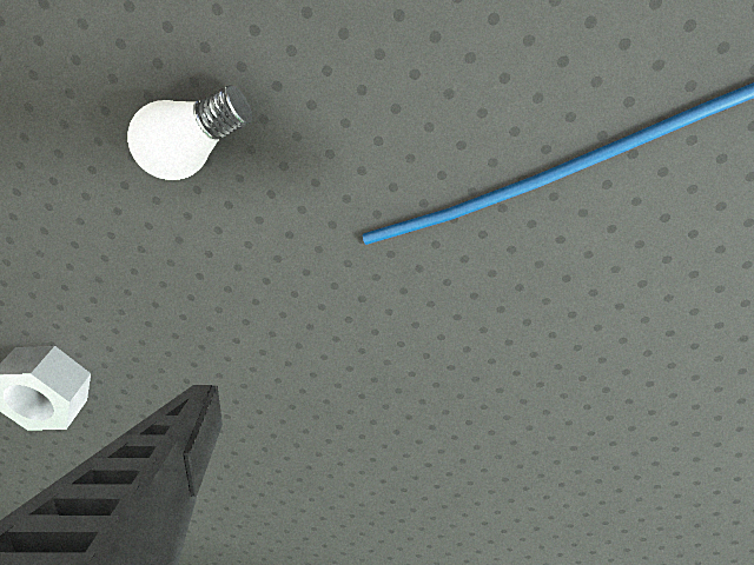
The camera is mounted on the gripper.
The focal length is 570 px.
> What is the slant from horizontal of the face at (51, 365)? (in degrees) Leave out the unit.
90
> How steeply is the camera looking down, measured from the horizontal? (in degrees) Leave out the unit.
55
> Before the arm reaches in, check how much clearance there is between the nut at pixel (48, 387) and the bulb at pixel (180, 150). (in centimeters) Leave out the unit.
13.1
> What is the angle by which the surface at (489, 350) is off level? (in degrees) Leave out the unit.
0
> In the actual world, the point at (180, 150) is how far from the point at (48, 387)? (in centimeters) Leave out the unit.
15.4
